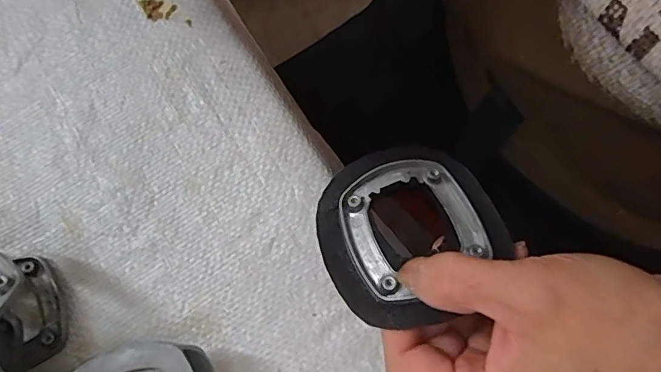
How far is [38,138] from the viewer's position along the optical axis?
26.8 centimetres

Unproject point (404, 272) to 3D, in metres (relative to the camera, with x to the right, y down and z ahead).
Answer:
(0.029, 0.034, 0.187)

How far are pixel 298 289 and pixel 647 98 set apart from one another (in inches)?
7.84

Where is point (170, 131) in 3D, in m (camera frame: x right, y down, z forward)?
(-0.090, -0.031, 0.270)

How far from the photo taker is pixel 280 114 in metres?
0.273

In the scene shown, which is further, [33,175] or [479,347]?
[33,175]

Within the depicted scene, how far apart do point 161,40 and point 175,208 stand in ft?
0.332

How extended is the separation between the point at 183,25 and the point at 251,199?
114mm

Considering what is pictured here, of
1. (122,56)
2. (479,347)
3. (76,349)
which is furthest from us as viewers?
(122,56)

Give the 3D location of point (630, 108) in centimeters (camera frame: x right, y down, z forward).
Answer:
(15.0, -3.9, 24.0)

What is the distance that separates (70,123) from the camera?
0.270m

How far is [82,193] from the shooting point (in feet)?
0.855

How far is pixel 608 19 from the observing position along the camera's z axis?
214 mm

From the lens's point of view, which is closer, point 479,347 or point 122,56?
point 479,347

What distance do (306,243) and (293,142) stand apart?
0.057 metres

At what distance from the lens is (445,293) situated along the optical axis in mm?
170

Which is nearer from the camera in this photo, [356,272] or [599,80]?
[356,272]

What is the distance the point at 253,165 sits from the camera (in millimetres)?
264

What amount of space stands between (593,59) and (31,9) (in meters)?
0.318

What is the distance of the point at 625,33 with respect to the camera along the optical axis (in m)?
0.210

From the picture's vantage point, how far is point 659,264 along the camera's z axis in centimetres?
30.9

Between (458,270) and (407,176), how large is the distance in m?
0.058

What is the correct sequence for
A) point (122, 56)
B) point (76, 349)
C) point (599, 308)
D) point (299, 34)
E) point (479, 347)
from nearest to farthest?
point (599, 308)
point (479, 347)
point (76, 349)
point (122, 56)
point (299, 34)
